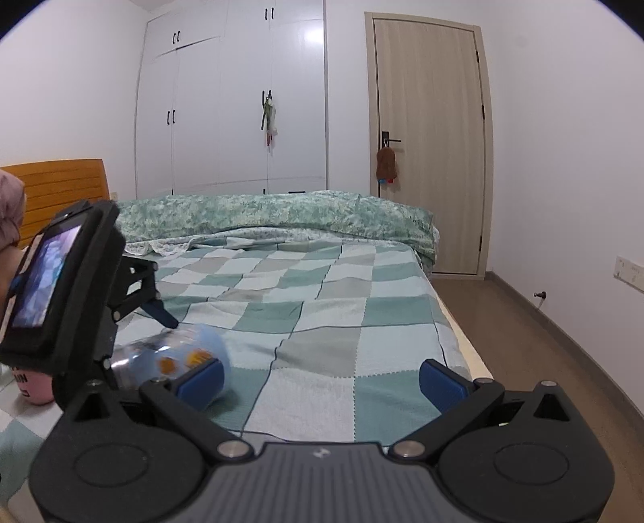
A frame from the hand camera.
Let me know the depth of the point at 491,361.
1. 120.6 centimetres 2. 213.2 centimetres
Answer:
1
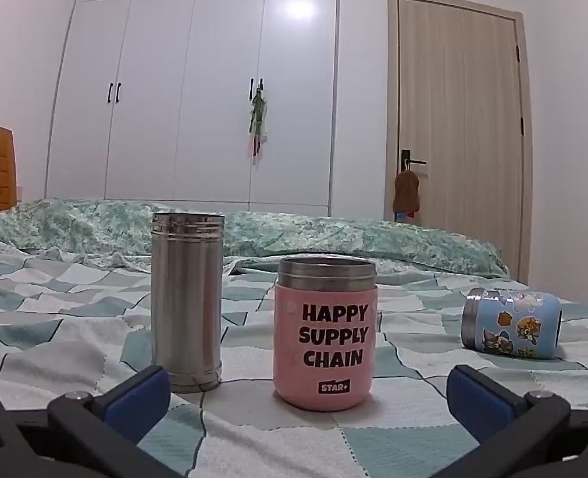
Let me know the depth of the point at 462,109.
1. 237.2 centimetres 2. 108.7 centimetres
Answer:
1
